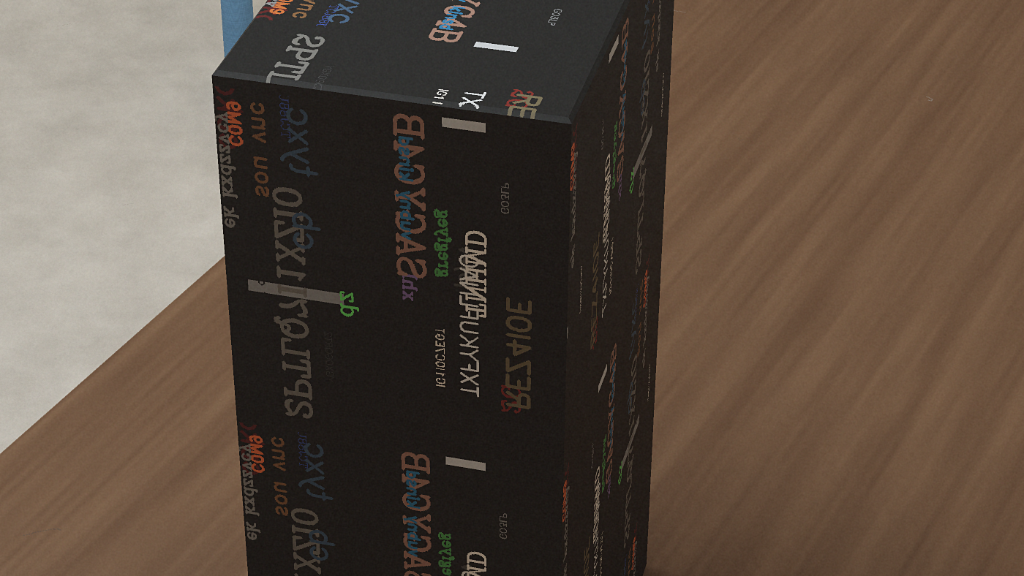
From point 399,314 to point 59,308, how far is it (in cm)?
149.2

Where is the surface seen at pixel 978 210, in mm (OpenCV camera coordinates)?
(140, -23, 724)

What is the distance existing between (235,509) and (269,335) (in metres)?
0.159

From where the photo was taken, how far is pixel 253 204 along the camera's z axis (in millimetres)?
440

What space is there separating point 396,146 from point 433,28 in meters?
0.027

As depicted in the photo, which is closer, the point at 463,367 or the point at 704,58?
the point at 463,367

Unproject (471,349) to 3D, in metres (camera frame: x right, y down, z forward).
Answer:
(-0.007, 0.011, 0.446)

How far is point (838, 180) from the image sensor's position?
73.7 cm

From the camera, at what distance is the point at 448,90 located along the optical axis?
0.421 m

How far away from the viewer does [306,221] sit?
439mm

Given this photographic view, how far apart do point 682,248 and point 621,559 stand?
0.177 meters

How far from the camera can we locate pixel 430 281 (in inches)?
17.30

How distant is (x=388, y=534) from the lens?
47.6 cm

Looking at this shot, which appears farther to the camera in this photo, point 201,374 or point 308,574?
point 201,374

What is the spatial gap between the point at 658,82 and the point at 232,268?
10.3 cm

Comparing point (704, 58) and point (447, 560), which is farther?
point (704, 58)

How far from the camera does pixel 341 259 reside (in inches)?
17.40

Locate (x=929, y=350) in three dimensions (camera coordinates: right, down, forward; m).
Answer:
(0.115, 0.017, 0.664)

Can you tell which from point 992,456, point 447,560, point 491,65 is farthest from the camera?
point 992,456

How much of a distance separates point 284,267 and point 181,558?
6.49 inches

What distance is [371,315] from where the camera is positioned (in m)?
0.447

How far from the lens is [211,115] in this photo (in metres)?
2.150

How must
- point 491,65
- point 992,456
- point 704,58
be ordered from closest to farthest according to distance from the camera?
1. point 491,65
2. point 992,456
3. point 704,58
